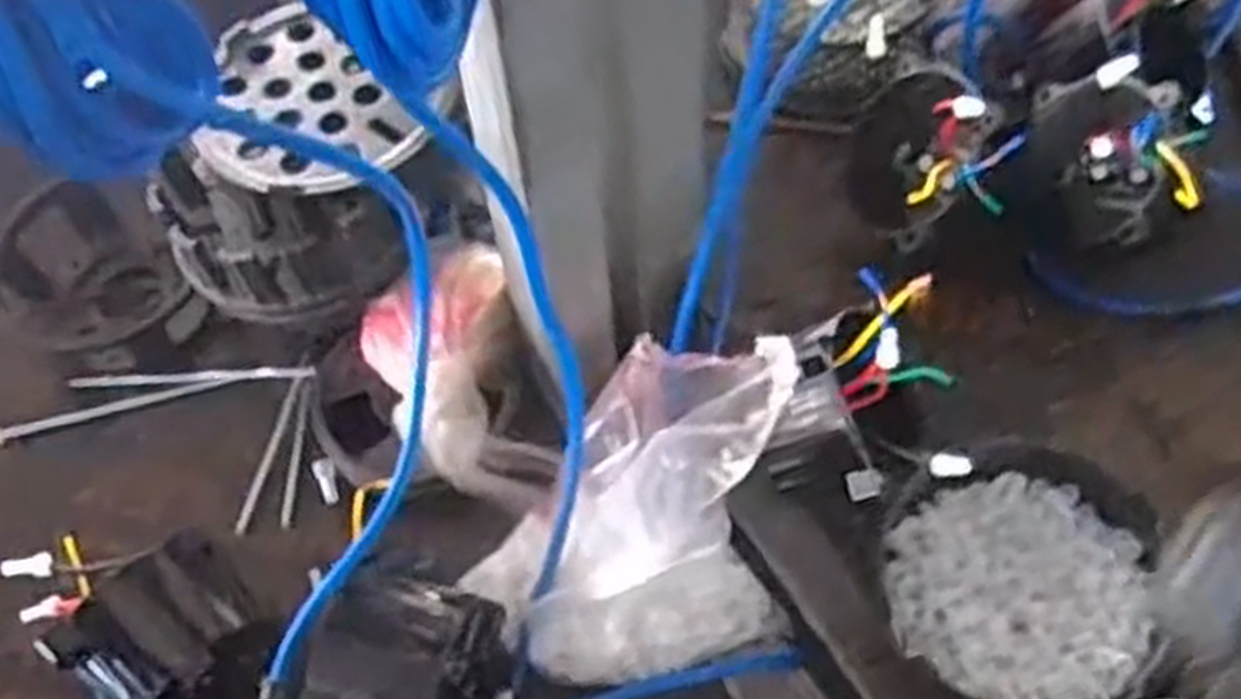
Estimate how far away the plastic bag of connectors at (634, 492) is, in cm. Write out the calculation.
Opposite edges: (643, 335), (641, 681)
Real size ~ 17.2 cm
Size in pixels = sqrt((643 - 641)**2 + (681 - 335)**2) = 346 px
Focal length ~ 1240 px
Depth = focal length * real size / size in pixels = 1240 * 17.2 / 346 = 61.6 cm
